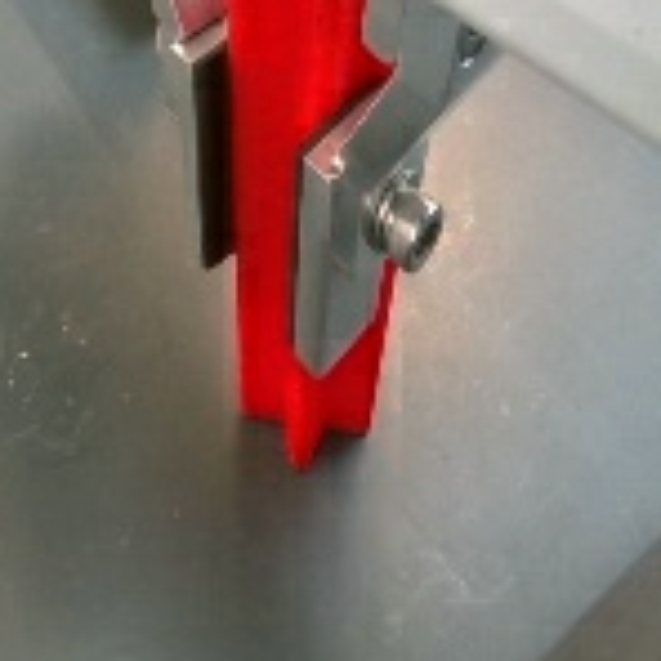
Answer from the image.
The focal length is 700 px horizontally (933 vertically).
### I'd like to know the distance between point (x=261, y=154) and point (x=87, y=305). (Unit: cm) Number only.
8.6

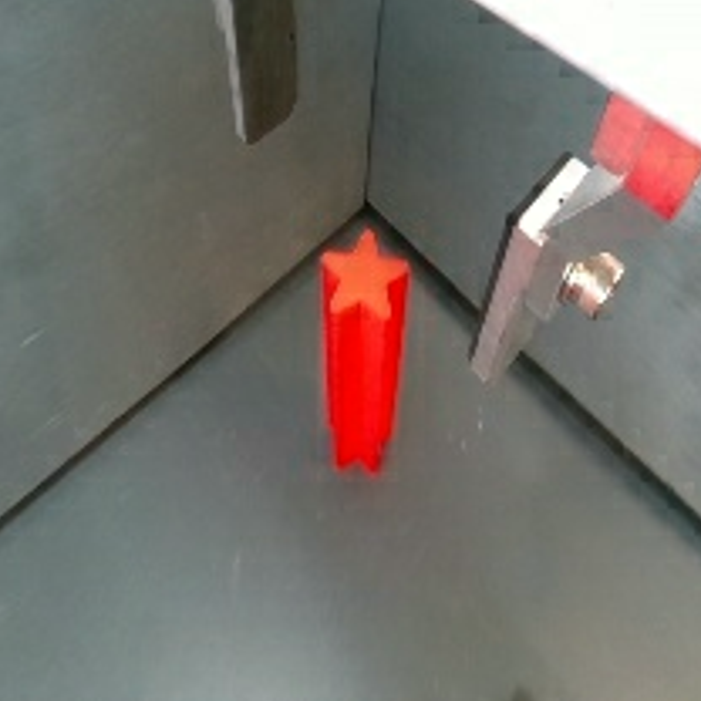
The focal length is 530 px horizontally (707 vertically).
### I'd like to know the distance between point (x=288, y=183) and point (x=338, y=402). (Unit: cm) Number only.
13.5

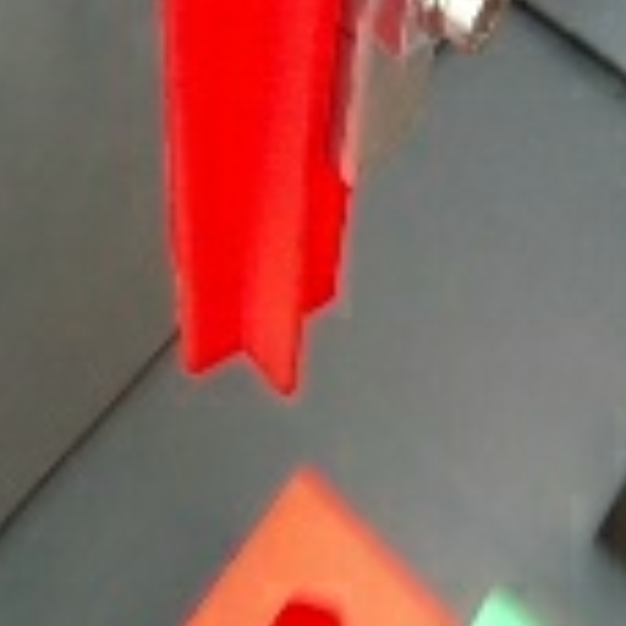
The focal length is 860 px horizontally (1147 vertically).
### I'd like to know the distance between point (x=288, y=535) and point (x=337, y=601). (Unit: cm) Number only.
2.9

